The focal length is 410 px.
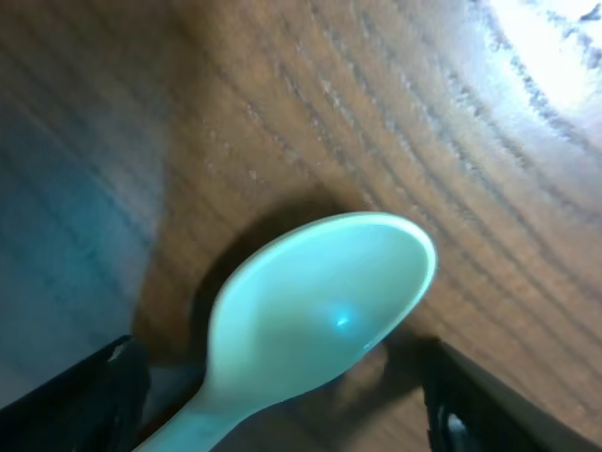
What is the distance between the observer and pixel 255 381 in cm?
8.9

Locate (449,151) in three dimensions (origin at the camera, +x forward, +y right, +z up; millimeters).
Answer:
(75, 27, 13)

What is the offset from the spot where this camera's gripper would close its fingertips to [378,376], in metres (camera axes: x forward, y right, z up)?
(0.004, 0.024, -0.002)

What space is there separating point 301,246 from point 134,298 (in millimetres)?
42

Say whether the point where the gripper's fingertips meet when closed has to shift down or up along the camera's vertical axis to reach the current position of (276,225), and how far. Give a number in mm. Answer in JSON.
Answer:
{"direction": "up", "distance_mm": 35}

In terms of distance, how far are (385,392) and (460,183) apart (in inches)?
2.18

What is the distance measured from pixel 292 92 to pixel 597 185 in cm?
5.9

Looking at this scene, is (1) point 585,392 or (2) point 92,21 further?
(1) point 585,392

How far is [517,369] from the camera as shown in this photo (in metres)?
0.098

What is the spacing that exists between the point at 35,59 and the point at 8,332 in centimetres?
6.5

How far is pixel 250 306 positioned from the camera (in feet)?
0.266

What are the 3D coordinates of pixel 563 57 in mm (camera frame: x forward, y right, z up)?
(68, 43, 27)

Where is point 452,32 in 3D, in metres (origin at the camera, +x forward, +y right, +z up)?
(0.066, 0.024, 0.031)

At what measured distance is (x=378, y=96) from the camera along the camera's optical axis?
0.230 ft

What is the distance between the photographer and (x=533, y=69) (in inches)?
2.70

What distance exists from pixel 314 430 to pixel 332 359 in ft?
0.110

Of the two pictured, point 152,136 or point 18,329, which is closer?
point 152,136

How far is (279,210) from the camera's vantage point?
3.13 inches

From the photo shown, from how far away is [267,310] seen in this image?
0.082 metres

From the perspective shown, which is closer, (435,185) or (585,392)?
(435,185)

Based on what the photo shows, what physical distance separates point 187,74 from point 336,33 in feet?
0.085

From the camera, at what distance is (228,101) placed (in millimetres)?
70

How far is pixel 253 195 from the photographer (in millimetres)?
78

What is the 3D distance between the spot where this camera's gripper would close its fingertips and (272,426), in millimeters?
23

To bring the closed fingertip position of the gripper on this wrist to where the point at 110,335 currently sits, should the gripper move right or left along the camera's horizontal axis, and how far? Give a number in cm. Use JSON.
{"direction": "left", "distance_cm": 4.0}
